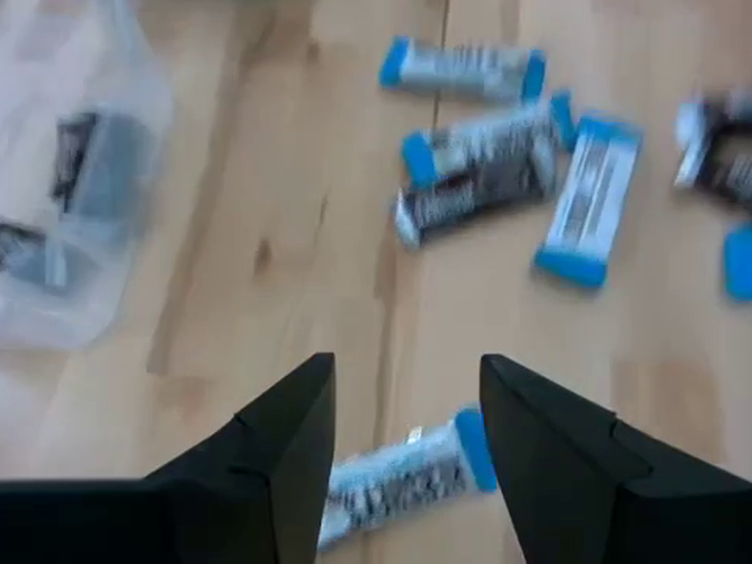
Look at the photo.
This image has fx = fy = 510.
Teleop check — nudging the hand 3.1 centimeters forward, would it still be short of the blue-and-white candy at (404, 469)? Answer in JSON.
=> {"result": true}
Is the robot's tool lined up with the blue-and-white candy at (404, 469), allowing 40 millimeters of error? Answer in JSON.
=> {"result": false}
